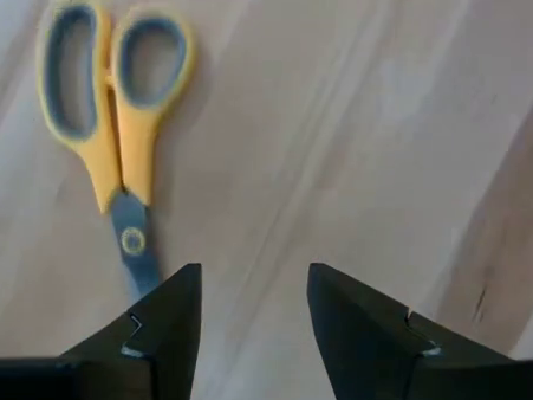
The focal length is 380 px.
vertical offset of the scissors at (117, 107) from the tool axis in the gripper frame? 42mm up.
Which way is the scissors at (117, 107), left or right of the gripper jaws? Left.
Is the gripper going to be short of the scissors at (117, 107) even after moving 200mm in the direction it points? No.
